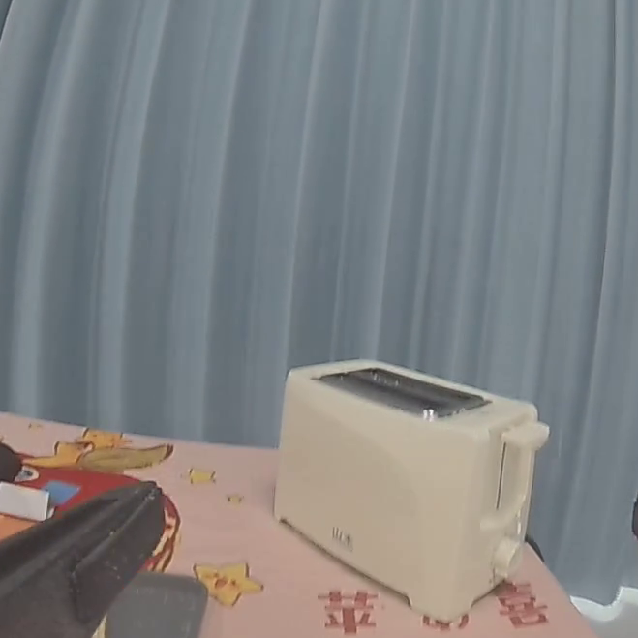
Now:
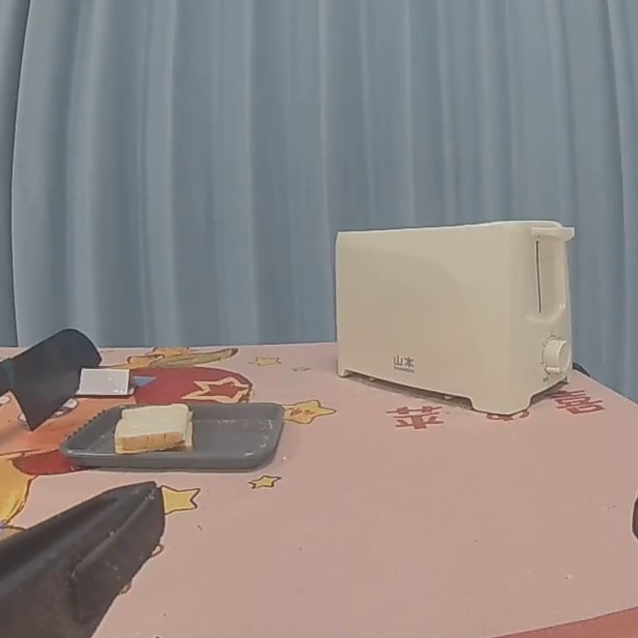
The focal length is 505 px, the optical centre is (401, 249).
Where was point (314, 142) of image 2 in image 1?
[288, 197]
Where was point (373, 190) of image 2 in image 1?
[343, 255]
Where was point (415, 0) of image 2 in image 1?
[416, 59]
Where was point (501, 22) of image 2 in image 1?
[503, 95]
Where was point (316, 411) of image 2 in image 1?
[242, 585]
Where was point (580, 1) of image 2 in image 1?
[587, 82]
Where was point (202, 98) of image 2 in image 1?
[177, 132]
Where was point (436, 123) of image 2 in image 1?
[419, 193]
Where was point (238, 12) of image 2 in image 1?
[228, 44]
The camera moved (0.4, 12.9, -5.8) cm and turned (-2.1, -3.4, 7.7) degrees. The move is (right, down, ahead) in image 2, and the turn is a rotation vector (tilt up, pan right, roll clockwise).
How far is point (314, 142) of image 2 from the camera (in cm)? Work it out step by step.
In image 1: (288, 197)
Lens distortion: small
Without the rotation = (288, 197) rotated by (2.1, 3.4, -7.7) degrees = (312, 193)
Shift in y = 193 - 142 = 51 px
Pixels from centre = 193 - 249 = -56 px
Depth = (focal length × move down - pixels from centre × move ahead) / shift = (505 × 12.9 - (-56) × (-5.8)) / 51 = (6514.5 - 324.8) / 51 = 6189.7 / 51 = 121.4 cm
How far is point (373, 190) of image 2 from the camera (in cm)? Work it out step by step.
In image 1: (343, 255)
Lens distortion: small
Without the rotation = (343, 255) rotated by (2.1, 3.4, -7.7) degrees = (373, 242)
Shift in y = 242 - 190 = 52 px
Pixels from centre = 242 - 249 = -7 px
Depth = (focal length × move down - pixels from centre × move ahead) / shift = (505 × 12.9 - (-7) × (-5.8)) / 52 = (6514.5 - 40.6) / 52 = 6473.9 / 52 = 124.5 cm
